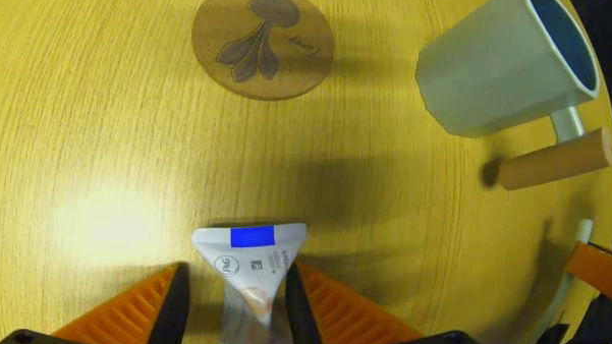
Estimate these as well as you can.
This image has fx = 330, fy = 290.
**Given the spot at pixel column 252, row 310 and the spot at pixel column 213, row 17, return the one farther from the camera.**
the spot at pixel column 213, row 17

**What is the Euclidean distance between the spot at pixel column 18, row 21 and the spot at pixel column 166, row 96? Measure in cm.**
12.1 cm

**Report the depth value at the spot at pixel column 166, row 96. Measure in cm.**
15.0 cm

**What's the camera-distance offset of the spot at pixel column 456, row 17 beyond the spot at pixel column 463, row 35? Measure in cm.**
8.5 cm

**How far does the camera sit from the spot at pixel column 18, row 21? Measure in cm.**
12.0 cm

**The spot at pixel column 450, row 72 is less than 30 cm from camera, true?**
yep

